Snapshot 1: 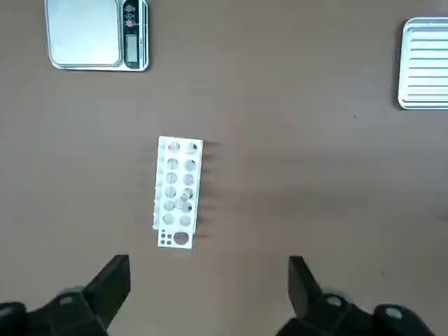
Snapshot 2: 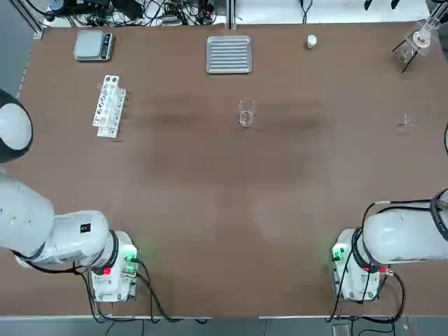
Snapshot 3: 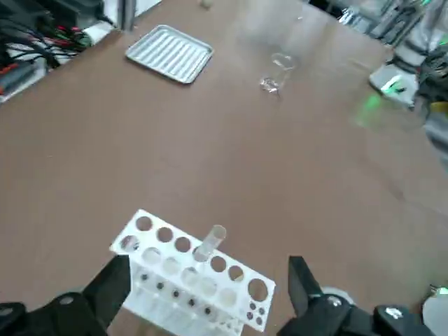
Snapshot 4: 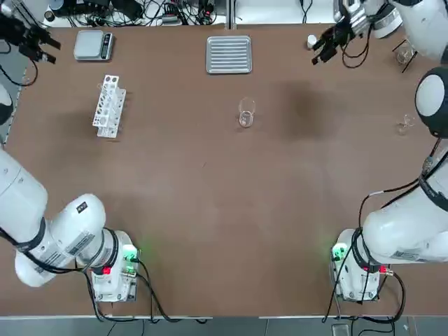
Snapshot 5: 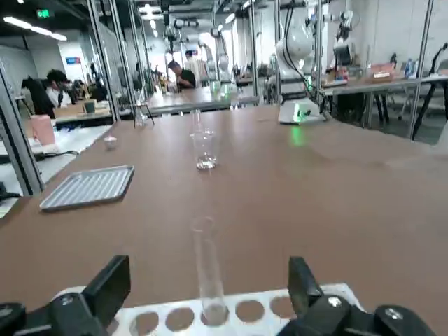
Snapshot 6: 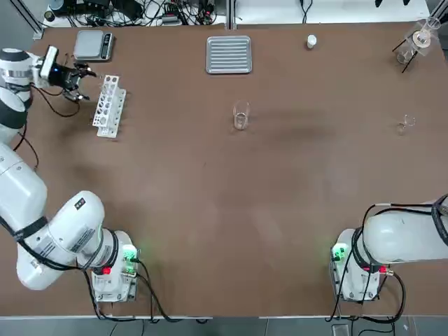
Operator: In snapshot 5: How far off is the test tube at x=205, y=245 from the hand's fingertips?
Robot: 34 mm
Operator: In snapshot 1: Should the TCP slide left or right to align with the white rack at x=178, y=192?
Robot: left
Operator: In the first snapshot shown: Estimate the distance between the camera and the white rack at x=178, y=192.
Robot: 538 mm
